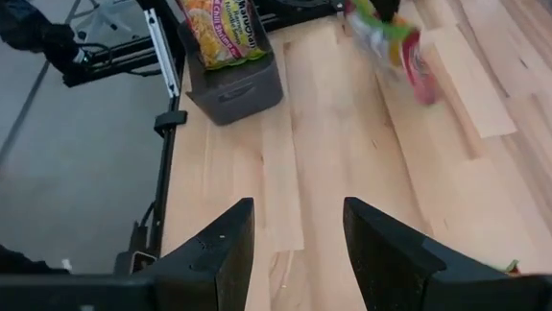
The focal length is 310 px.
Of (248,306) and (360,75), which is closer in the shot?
(248,306)

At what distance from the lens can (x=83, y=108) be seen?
6.697 feet

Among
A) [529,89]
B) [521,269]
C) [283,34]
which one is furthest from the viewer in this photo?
[283,34]

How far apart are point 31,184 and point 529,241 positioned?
2.249 meters

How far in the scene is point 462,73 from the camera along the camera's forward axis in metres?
0.438

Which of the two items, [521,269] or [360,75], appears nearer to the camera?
[521,269]

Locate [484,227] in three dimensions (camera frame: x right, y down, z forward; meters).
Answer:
(0.224, 0.078, 0.334)

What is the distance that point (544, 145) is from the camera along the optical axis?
360mm

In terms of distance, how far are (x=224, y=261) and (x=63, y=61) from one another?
2.413 feet

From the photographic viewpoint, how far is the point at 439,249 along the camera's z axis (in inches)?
2.65

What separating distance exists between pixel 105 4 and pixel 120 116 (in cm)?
126.2

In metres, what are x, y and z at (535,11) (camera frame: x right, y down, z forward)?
(0.382, -0.213, 0.460)

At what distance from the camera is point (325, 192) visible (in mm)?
400

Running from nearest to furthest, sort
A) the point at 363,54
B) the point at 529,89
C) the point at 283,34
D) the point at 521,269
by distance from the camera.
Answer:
the point at 521,269 < the point at 529,89 < the point at 363,54 < the point at 283,34

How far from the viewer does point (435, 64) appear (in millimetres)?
456

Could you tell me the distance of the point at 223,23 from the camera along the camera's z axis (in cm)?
47.2

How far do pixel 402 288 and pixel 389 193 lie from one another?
330 mm

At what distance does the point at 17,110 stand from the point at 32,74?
0.399 meters

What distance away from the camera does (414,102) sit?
1.421 feet

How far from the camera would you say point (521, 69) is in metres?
0.417

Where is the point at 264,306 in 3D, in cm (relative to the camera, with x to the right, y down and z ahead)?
(-1.3, 17.1, 35.0)

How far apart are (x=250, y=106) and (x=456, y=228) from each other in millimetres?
316

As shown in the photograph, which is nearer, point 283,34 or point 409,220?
point 409,220
